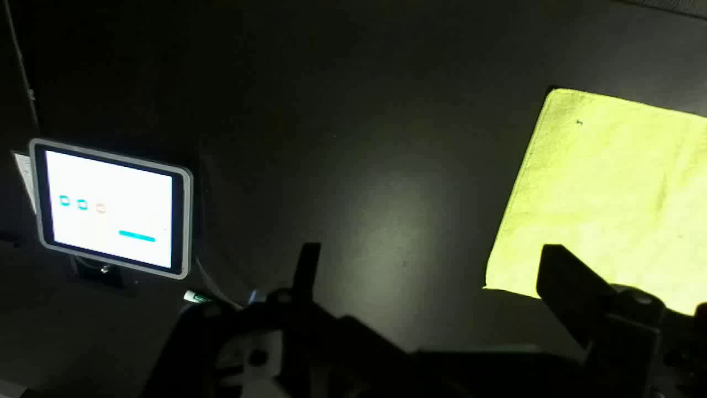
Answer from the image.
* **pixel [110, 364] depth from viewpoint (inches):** 39
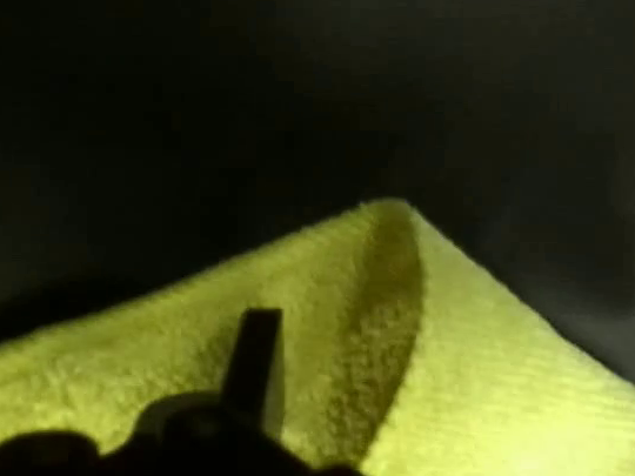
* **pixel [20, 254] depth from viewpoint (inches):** 6
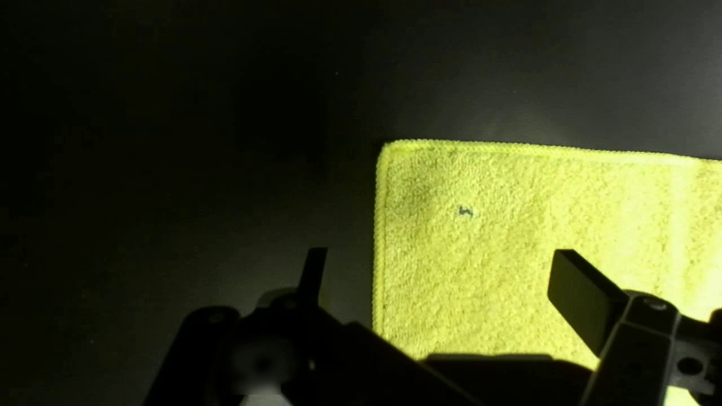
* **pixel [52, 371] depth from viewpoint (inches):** 8
